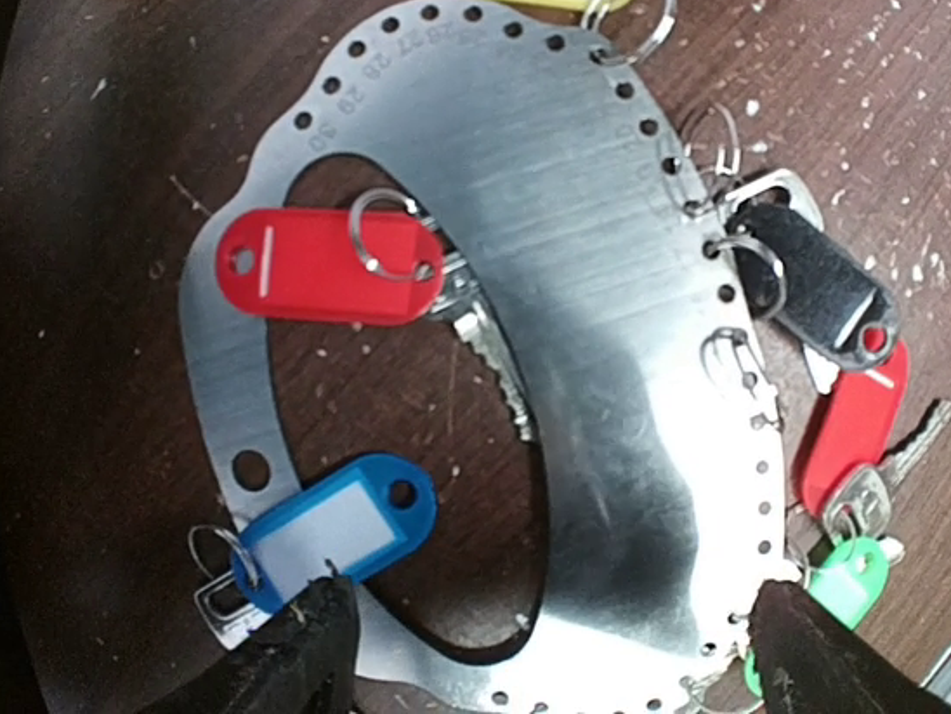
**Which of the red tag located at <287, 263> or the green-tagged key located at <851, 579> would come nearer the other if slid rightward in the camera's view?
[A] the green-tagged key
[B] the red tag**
[B]

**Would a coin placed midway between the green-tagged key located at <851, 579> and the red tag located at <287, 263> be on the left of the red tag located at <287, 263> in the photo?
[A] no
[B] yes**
[A]

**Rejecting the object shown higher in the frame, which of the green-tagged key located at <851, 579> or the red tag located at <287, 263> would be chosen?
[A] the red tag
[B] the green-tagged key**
[B]

